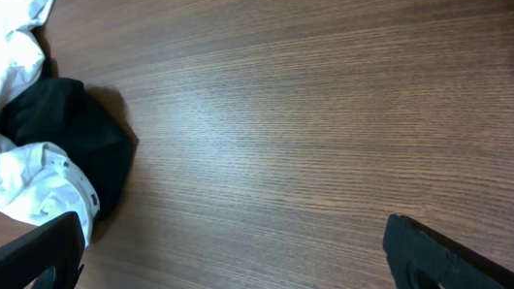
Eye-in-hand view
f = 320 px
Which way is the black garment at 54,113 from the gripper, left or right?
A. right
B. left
B
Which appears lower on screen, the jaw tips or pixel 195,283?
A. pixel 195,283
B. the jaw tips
A
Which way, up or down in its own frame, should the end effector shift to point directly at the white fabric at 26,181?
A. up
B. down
B
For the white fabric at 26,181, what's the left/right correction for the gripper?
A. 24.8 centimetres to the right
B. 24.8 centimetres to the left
B
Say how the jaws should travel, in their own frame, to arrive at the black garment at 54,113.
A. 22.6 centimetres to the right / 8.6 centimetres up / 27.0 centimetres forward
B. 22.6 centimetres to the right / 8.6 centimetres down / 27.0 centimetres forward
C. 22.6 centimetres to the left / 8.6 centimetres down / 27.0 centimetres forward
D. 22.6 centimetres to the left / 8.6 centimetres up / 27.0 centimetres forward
C
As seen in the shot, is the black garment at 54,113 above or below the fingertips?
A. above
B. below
A
